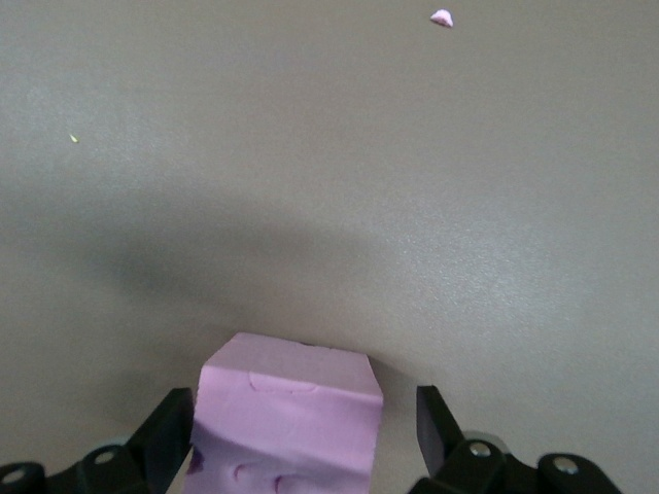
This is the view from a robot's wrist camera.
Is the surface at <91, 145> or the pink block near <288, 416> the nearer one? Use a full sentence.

Between the pink block near <288, 416> and the surface at <91, 145>, the nearer to the camera turns out to be the pink block near <288, 416>.

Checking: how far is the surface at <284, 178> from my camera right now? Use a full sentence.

From the viewpoint of this photo, the surface at <284, 178> is 189 mm away.

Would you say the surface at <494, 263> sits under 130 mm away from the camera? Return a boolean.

false

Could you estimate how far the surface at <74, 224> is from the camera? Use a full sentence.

The camera is separated from the surface at <74, 224> by 187 mm.

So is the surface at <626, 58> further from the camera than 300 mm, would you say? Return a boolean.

false

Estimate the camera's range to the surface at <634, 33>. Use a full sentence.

In camera coordinates, the surface at <634, 33> has a depth of 191 mm.

